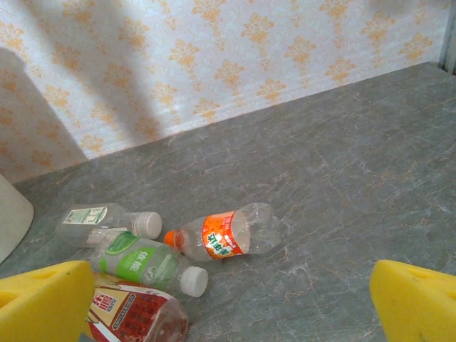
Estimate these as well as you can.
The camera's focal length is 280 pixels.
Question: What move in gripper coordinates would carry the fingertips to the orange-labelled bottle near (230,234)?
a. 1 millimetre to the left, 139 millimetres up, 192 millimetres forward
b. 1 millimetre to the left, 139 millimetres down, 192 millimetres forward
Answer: b. 1 millimetre to the left, 139 millimetres down, 192 millimetres forward

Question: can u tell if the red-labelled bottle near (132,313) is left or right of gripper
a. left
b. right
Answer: a. left

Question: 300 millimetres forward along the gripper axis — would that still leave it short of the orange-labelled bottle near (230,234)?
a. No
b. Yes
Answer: a. No

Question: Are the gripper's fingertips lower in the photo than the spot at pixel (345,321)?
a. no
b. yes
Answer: a. no

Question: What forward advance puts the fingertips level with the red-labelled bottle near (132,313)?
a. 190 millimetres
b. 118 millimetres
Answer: b. 118 millimetres

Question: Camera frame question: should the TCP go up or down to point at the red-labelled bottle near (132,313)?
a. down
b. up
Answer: a. down

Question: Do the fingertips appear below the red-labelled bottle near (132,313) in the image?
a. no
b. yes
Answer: a. no

